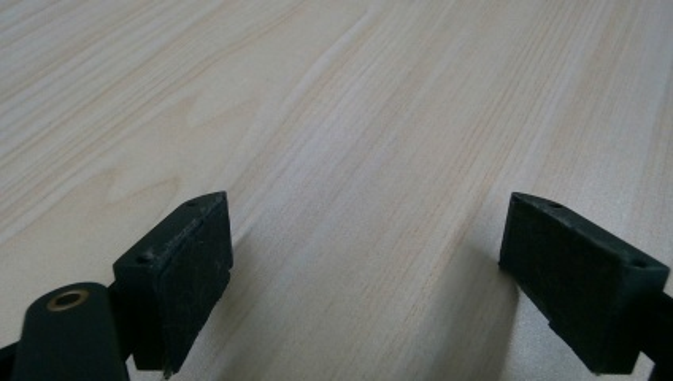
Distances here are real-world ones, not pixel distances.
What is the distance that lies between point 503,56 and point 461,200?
0.246 feet

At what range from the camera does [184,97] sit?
135 mm

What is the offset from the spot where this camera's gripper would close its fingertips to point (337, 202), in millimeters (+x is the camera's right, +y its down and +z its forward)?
(-9, -4, 1)

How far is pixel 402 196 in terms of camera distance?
0.380 ft

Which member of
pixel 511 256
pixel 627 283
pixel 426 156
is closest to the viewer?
pixel 627 283

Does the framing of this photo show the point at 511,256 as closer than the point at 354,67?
Yes

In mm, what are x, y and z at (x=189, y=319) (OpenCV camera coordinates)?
(-30, 26, 70)

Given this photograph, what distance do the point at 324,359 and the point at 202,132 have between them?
0.291ft

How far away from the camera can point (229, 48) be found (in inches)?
5.81

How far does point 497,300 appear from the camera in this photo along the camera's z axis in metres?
0.100

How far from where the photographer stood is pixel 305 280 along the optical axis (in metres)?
0.103

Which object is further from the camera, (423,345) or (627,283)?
(423,345)

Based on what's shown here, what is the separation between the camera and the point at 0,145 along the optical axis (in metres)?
0.124

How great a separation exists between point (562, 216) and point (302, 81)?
0.103 metres

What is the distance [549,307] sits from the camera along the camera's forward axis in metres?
0.076

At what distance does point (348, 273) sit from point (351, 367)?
0.025m

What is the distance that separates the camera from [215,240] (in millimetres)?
81

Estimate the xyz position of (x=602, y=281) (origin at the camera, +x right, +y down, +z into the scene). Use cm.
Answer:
(4.9, 1.7, 6.3)

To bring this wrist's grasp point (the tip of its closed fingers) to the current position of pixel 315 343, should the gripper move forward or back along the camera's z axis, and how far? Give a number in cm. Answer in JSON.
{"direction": "back", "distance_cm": 1.8}

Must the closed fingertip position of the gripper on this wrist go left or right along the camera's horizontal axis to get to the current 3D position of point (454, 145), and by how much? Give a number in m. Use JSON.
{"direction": "right", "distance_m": 0.033}

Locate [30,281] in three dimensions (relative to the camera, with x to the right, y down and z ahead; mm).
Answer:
(-91, 27, 102)

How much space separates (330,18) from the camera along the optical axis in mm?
157

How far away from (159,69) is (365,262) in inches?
4.55

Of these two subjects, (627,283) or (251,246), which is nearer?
(627,283)

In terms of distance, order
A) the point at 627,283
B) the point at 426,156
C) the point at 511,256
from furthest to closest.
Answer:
the point at 426,156 → the point at 511,256 → the point at 627,283

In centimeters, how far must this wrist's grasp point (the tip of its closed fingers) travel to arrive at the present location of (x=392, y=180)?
1.6

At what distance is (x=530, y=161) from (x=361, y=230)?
0.067 m
